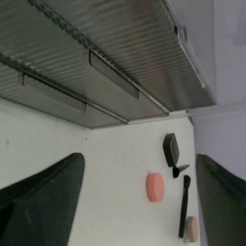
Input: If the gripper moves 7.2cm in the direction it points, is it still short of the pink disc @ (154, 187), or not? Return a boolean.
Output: True
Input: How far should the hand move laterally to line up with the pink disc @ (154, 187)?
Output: 1.6cm right.
